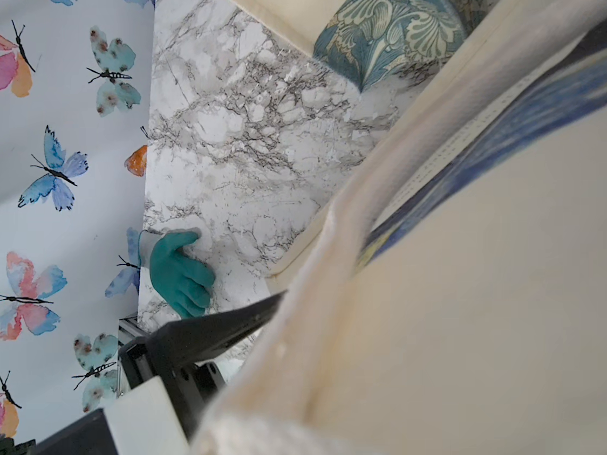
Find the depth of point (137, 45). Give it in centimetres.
67.6 centimetres or so.
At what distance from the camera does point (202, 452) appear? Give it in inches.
Depth: 2.9 inches.
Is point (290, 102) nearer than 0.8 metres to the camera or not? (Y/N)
Y.
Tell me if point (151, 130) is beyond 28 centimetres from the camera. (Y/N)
Y.
